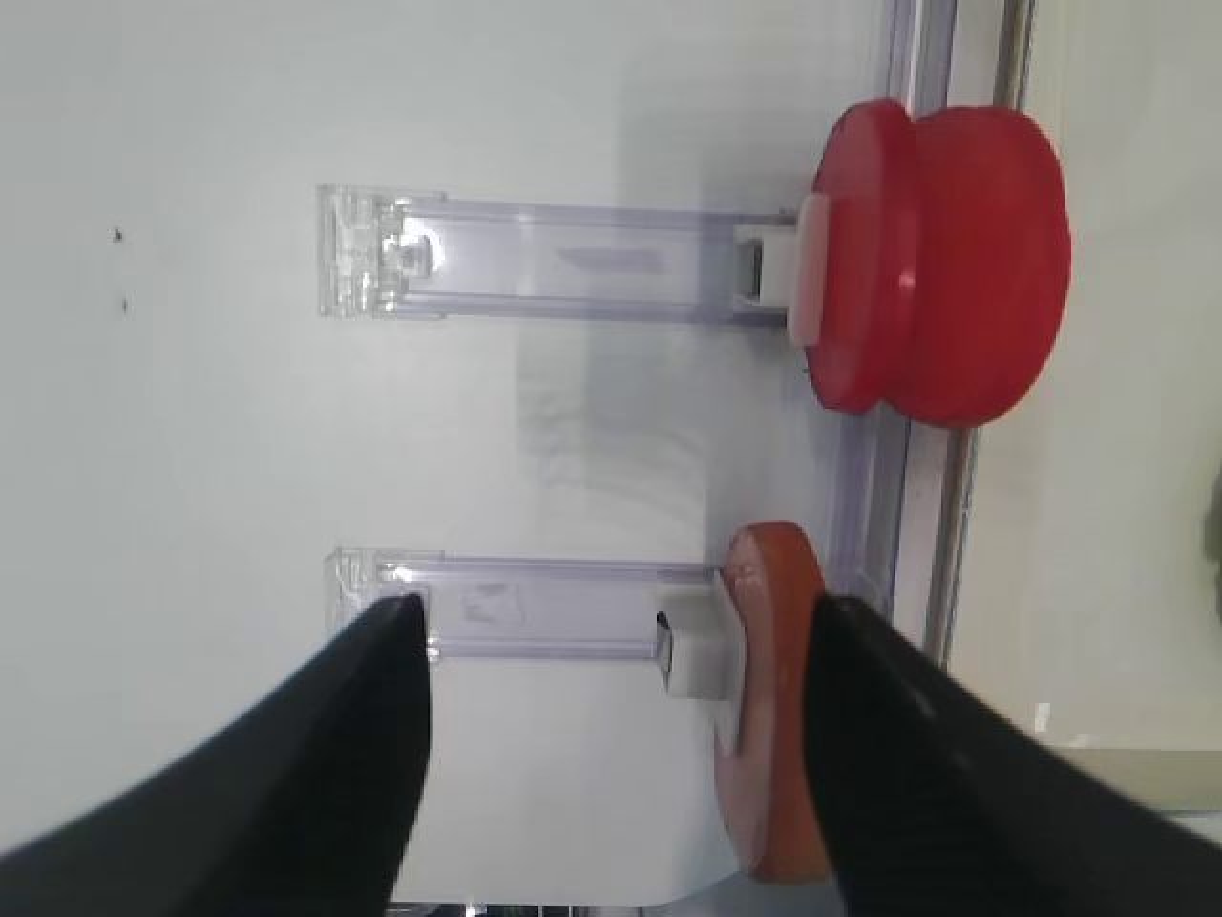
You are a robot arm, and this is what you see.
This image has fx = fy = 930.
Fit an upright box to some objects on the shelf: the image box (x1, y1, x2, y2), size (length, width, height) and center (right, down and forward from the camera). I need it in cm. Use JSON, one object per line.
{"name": "red round disc", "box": [806, 99, 920, 413], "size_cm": [7.4, 1.3, 8.4], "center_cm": [6.1, -5.4, 25.1]}

